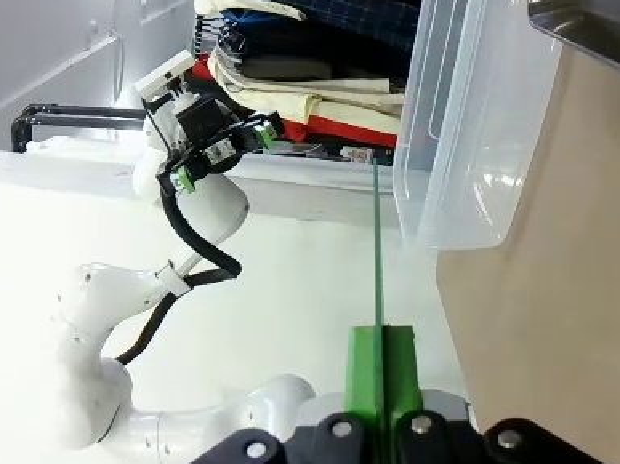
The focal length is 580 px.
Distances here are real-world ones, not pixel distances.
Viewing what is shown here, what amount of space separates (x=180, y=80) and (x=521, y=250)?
0.431 m

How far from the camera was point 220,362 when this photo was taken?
2.151 metres

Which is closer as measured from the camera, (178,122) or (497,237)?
(497,237)

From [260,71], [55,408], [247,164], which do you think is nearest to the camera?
[55,408]

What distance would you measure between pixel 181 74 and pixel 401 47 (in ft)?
3.825

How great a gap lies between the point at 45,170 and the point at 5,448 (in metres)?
1.631

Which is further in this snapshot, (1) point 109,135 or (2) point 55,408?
(1) point 109,135

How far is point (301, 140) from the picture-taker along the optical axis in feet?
6.557

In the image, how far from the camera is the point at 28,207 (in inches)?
74.25

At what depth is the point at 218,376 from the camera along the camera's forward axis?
7.169ft

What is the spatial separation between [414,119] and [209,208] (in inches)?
12.22

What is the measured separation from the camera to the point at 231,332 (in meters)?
2.082

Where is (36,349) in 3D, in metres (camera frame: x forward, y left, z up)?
(2.210, 1.155, -0.498)

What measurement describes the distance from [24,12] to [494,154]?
9.282 feet

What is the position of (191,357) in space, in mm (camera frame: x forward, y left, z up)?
(2156, 459, -482)

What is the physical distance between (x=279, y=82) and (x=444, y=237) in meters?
1.345

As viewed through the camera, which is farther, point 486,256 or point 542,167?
point 486,256

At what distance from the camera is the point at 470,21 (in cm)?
43.4

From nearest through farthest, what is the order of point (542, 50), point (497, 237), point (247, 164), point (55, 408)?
point (542, 50) → point (497, 237) → point (55, 408) → point (247, 164)

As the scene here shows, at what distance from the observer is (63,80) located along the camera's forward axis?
3221 mm

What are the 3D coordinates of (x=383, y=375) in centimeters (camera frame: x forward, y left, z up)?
(13.5, -1.7, -3.5)

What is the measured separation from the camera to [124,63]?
4.245 metres

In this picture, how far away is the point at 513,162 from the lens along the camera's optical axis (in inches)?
20.54
